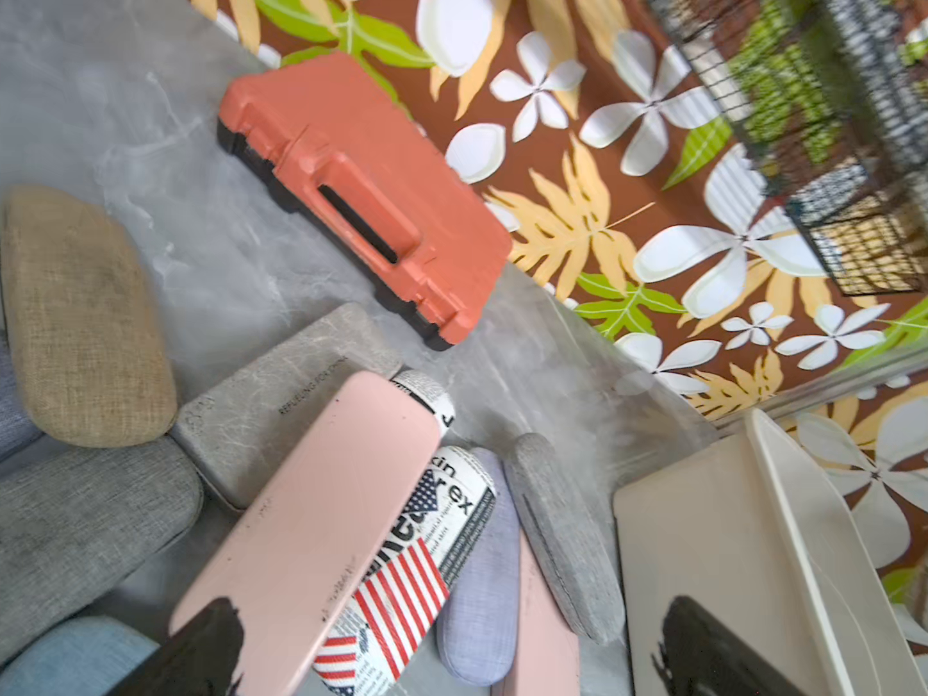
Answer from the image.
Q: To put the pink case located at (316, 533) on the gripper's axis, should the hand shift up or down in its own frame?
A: down
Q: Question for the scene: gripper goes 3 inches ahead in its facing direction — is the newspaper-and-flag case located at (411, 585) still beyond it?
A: yes
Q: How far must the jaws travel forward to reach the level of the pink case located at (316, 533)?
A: roughly 4.2 inches
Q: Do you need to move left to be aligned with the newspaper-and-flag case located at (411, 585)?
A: yes
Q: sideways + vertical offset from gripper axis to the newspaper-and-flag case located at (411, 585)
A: left 0.9 inches, then down 5.3 inches
